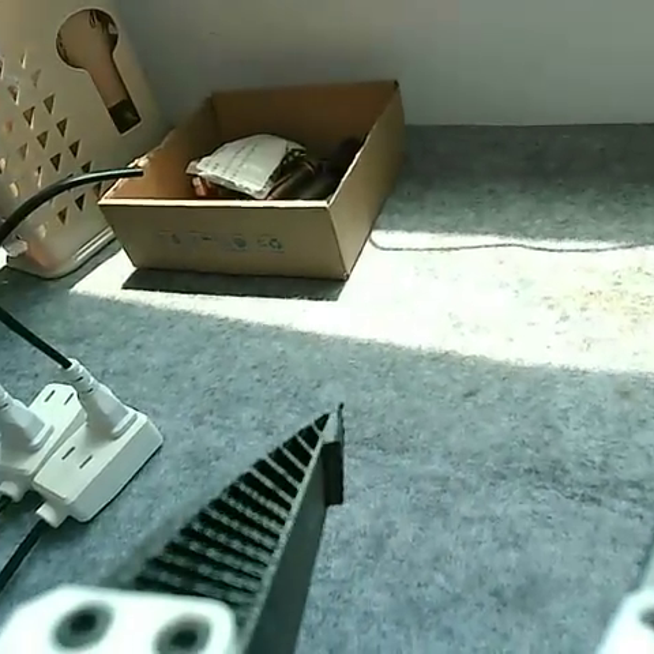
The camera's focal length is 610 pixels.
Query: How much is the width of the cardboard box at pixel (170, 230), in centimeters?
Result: 16.8 centimeters
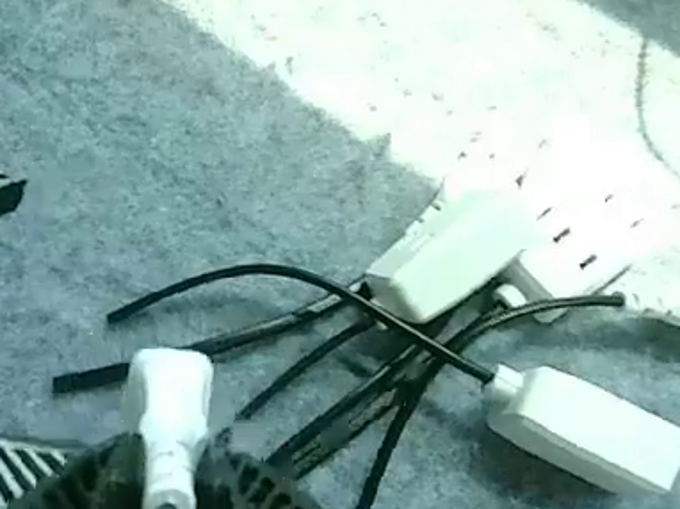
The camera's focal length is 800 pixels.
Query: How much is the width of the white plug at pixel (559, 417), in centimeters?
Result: 2.6 centimeters
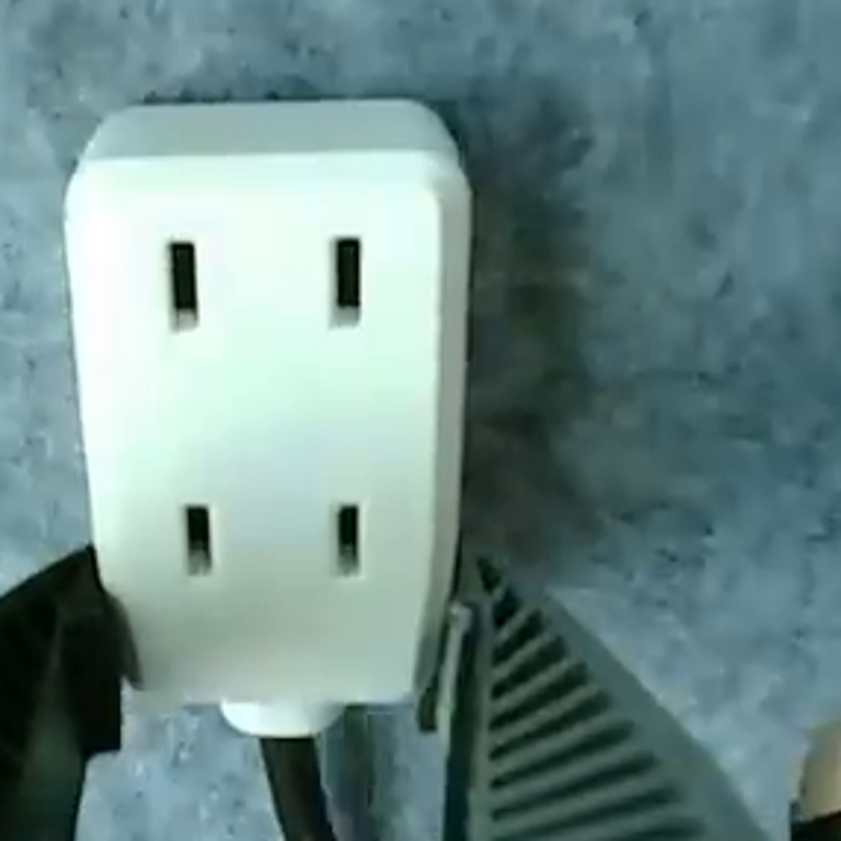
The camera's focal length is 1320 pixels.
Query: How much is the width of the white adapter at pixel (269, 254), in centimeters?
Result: 3.0 centimeters
